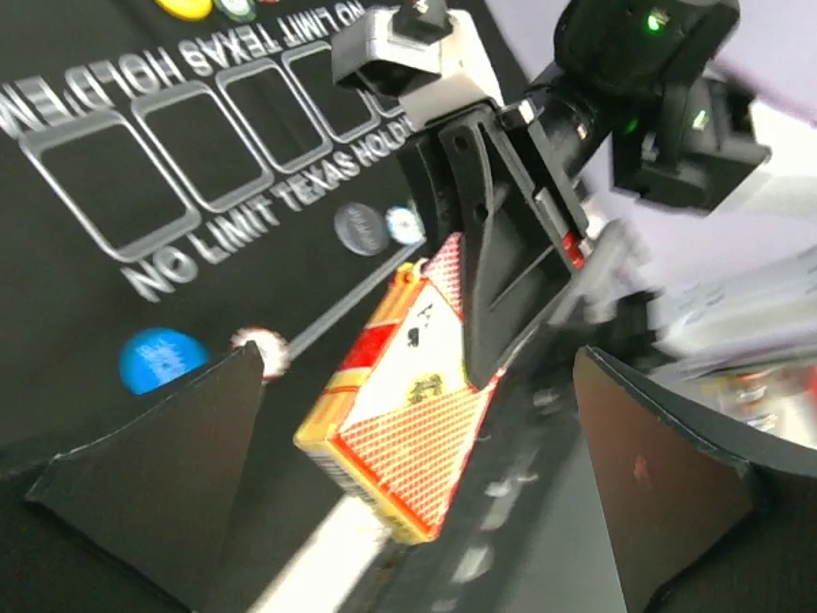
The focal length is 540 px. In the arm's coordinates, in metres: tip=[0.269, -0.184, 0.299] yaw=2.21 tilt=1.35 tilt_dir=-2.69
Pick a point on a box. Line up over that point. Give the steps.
Box: pixel (392, 425)
Going straight down, the gripper lands at: (159, 451)
Error right in the image ≈ 0.033 m
Error up in the image ≈ -0.007 m (measured in the arm's xy plane; from this camera angle, the point appears above the landing spot)
Image right, in the arm's axes = (cos(yaw), sin(yaw)) = (cos(2.21), sin(2.21)) = (-0.597, 0.803)
Image up, in the arm's axes = (-sin(yaw), cos(yaw)) = (-0.803, -0.597)
Move = error right · image right + error up · image up = 0.033 · (-0.597, 0.803) + (-0.007) · (-0.803, -0.597) = (-0.014, 0.031) m
Goal = tip + move = (0.269, -0.184) + (-0.014, 0.031) = (0.255, -0.153) m
Distance to move = √((-0.014)² + 0.031²) = 0.034 m
Lined up before the move (within 0.02 m)? 0.034 ≥ 0.02, so no
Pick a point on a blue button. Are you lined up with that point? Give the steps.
Blue button: pixel (158, 357)
Going straight down, the gripper lands at: (159, 451)
Error right in the image ≈ -0.013 m
Error up in the image ≈ 0.060 m
Image right, in the arm's axes = (cos(yaw), sin(yaw)) = (cos(2.21), sin(2.21)) = (-0.597, 0.803)
Image up, in the arm's axes = (-sin(yaw), cos(yaw)) = (-0.803, -0.597)
Move = error right · image right + error up · image up = -0.013 · (-0.597, 0.803) + 0.060 · (-0.803, -0.597) = (-0.040, -0.046) m
Goal = tip + move = (0.269, -0.184) + (-0.040, -0.046) = (0.229, -0.230) m
Distance to move = √((-0.040)² + (-0.046)²) = 0.061 m
Lined up (within 0.02 m)? 0.061 ≥ 0.02, so no
